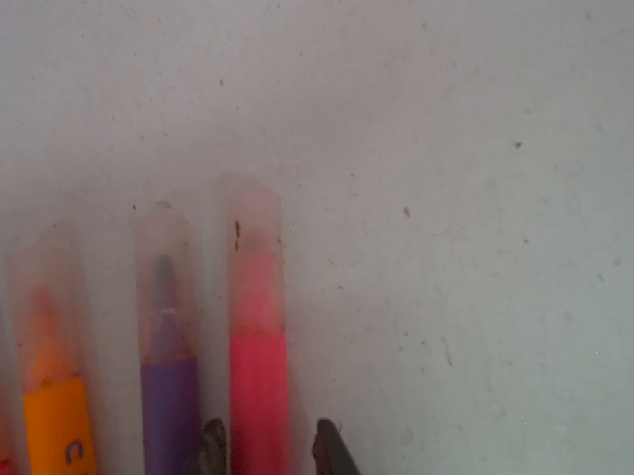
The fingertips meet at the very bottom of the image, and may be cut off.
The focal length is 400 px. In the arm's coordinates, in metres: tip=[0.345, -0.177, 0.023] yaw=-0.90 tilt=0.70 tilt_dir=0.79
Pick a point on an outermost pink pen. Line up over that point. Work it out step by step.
Outermost pink pen: pixel (257, 376)
Spot straight below the gripper: (267, 445)
Gap right in the picture ≈ -0.002 m
Gap up in the picture ≈ 0.015 m
Picture right, in the arm's axes = (cos(yaw), sin(yaw)) = (cos(-0.90), sin(-0.90)) = (0.622, -0.783)
Picture up, in the arm's axes = (-sin(yaw), cos(yaw)) = (0.783, 0.622)
Move = gap right × picture right + gap up × picture up = -0.002 × (0.622, -0.783) + 0.015 × (0.783, 0.622) = (0.011, 0.011) m
Goal = tip + move = (0.345, -0.177) + (0.011, 0.011) = (0.356, -0.166) m
Length of the move = √(0.011² + 0.011²) = 0.016 m
Lined up before moving (within 0.02 m)? 0.016 < 0.02, so yes
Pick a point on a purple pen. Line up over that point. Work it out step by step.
Purple pen: pixel (168, 406)
Spot straight below the gripper: (267, 445)
Gap right in the picture ≈ -0.025 m
Gap up in the picture ≈ 0.008 m
Picture right, in the arm's axes = (cos(yaw), sin(yaw)) = (cos(-0.90), sin(-0.90)) = (0.622, -0.783)
Picture up, in the arm's axes = (-sin(yaw), cos(yaw)) = (0.783, 0.622)
Move = gap right × picture right + gap up × picture up = -0.025 × (0.622, -0.783) + 0.008 × (0.783, 0.622) = (-0.009, 0.025) m
Goal = tip + move = (0.345, -0.177) + (-0.009, 0.025) = (0.336, -0.152) m
Length of the move = √((-0.009)² + 0.025²) = 0.027 m
Lined up before moving (within 0.02 m)? 0.027 ≥ 0.02, so no
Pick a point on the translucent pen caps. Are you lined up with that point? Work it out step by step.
Translucent pen caps: pixel (42, 290)
Spot straight below the gripper: (267, 445)
Gap right in the picture ≈ -0.067 m
Gap up in the picture ≈ 0.036 m
Picture right, in the arm's axes = (cos(yaw), sin(yaw)) = (cos(-0.90), sin(-0.90)) = (0.622, -0.783)
Picture up, in the arm's axes = (-sin(yaw), cos(yaw)) = (0.783, 0.622)
Move = gap right × picture right + gap up × picture up = -0.067 × (0.622, -0.783) + 0.036 × (0.783, 0.622) = (-0.013, 0.075) m
Goal = tip + move = (0.345, -0.177) + (-0.013, 0.075) = (0.332, -0.102) m
Length of the move = √((-0.013)² + 0.075²) = 0.076 m
Lined up (within 0.02 m)? 0.076 ≥ 0.02, so no
